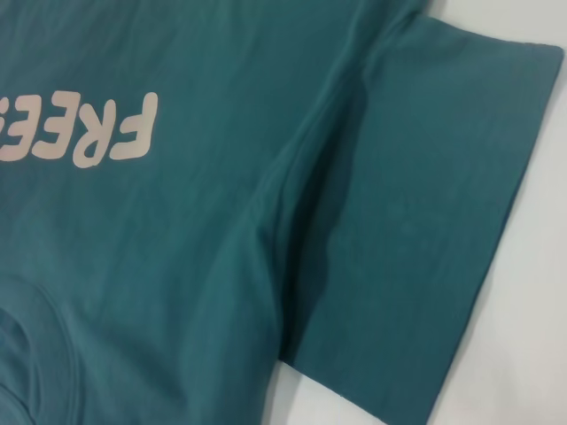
Operator: Which is nearer in depth, the lettering near (98, 133) or the point at (322, 203)?
Robot: The point at (322, 203).
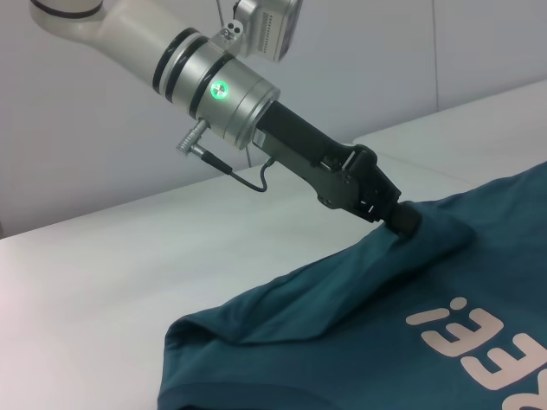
Operator: Which is nearer in depth, the point at (97, 296) or the point at (47, 372)?
Robot: The point at (47, 372).
